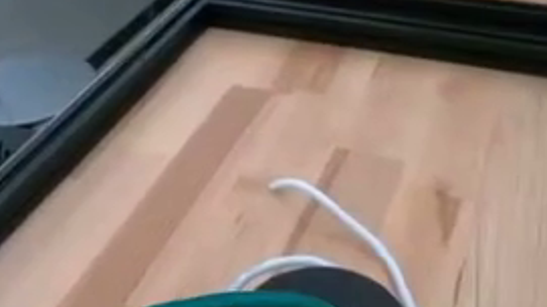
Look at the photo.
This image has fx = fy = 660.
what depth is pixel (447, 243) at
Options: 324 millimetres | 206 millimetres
324 millimetres
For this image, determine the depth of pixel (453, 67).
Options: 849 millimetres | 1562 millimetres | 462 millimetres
462 millimetres
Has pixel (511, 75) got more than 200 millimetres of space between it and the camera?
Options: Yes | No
Yes
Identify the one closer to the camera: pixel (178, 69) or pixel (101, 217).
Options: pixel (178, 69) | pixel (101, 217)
pixel (101, 217)
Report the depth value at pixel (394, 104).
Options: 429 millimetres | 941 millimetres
429 millimetres
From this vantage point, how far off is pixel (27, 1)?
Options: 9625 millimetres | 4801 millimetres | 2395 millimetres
2395 millimetres
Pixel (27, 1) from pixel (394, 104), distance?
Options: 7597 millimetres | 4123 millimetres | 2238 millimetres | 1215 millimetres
2238 millimetres
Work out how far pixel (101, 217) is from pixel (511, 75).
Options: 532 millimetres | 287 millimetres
287 millimetres
